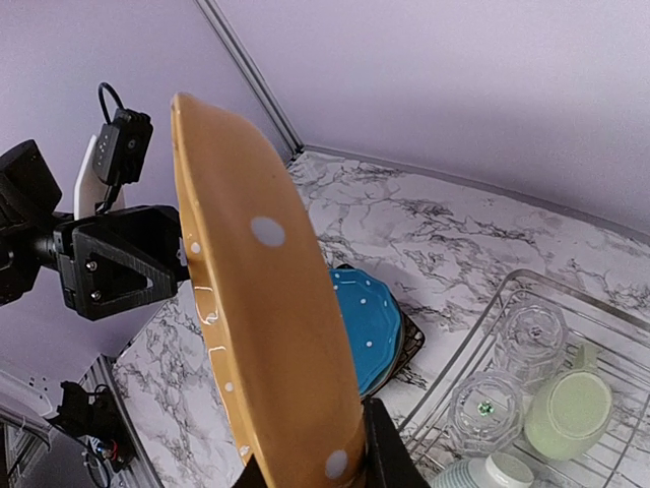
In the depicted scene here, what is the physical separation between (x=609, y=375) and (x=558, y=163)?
29.4cm

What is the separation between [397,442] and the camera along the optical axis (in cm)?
6.9

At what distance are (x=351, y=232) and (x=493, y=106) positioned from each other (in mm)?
313

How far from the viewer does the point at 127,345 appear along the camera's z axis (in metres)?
0.70

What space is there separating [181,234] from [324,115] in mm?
547

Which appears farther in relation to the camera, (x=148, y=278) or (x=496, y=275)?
(x=496, y=275)

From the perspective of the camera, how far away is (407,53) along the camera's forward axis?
45.5 cm

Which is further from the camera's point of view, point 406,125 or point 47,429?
point 47,429

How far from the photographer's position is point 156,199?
0.72 meters

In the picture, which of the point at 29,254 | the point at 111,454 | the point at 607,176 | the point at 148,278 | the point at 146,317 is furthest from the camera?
the point at 146,317

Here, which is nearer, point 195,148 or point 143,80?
point 195,148

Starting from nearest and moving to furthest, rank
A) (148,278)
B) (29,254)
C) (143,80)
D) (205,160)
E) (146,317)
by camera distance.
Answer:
(205,160), (148,278), (29,254), (143,80), (146,317)

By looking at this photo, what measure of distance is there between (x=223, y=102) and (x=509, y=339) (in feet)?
2.43

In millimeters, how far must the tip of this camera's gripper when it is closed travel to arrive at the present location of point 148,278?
149

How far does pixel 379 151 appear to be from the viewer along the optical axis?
70.4 centimetres

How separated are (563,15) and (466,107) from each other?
0.21 meters

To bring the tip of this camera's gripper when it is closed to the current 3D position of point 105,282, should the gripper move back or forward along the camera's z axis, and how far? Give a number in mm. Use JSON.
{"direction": "forward", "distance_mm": 113}

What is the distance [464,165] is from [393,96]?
6.66 inches

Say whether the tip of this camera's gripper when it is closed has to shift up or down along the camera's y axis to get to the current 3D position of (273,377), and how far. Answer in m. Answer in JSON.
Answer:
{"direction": "up", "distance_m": 0.029}

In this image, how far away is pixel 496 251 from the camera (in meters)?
0.46

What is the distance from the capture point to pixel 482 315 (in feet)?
1.34

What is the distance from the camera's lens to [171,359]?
23.73 inches

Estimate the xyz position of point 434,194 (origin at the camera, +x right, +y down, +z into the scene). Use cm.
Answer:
(20.0, -8.0, 57.3)

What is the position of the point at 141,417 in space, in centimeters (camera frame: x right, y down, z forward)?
(-32.8, 32.8, 54.1)

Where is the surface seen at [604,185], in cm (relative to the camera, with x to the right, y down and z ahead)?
(40.0, -7.7, 36.8)

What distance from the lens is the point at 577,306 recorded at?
350mm

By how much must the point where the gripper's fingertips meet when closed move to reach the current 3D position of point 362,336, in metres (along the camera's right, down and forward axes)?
(0.055, 0.069, 0.339)
